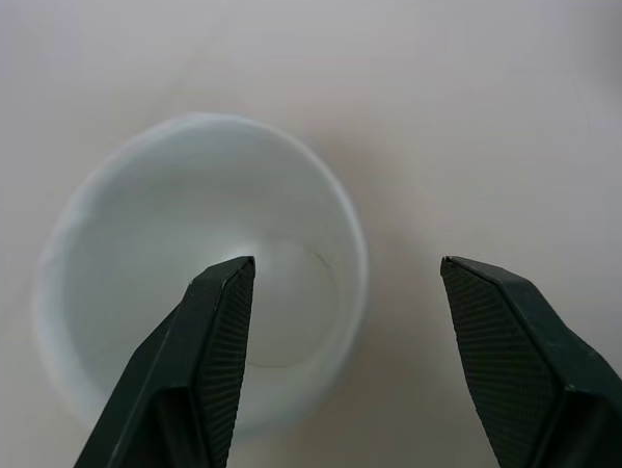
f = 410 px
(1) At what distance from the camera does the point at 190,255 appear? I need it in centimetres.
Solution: 14.3 centimetres
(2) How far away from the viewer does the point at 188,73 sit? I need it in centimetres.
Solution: 21.5 centimetres
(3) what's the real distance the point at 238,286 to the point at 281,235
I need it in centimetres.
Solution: 7.0 centimetres
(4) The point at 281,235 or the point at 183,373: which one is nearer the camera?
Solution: the point at 183,373
